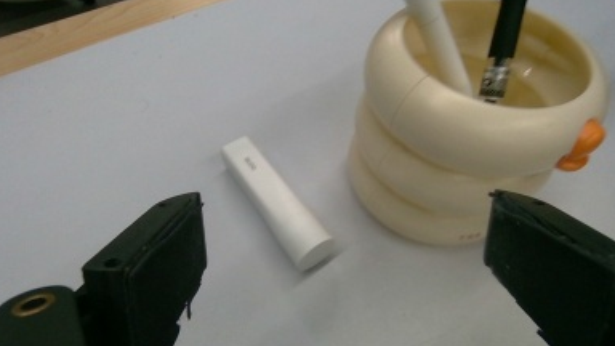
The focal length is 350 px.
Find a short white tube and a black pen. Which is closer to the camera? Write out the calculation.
Short white tube: at (277, 202), depth ≈ 19.1 cm
Black pen: at (505, 37), depth ≈ 16.3 cm
Comparison: 16.3 < 19.1
Closer: black pen
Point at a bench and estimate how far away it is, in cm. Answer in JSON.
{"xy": [90, 141], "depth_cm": 23.9}
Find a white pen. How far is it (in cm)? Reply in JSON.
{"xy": [438, 40], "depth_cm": 14.8}
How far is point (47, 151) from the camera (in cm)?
23.3
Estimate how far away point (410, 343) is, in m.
0.173
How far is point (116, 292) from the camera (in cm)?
6.2
